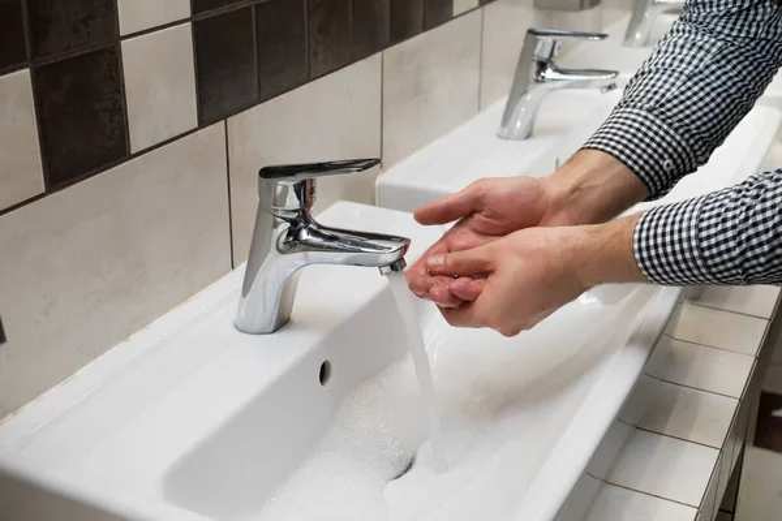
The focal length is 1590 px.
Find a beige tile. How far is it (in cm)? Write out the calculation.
Position in the image: (306, 141)
Endpoints: (231, 201), (379, 84)
Apparent size = √((379 - 231)² + (201 - 84)²) = 189 px
Physical size ≈ 21.5 cm
Distance from the camera = focal length · physical size / apparent size = 1590 · 21.5 / 189 = 180.9 cm
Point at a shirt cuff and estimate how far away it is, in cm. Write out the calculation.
Position in the image: (645, 149)
Endpoints: (605, 121), (687, 173)
Apparent size = √((687 - 605)² + (173 - 121)²) = 97 px
Physical size ≈ 10.6 cm
Distance from the camera = focal length · physical size / apparent size = 1590 · 10.6 / 97 = 173.8 cm
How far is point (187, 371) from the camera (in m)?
1.556
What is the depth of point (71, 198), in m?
1.474
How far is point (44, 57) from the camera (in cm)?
141.7
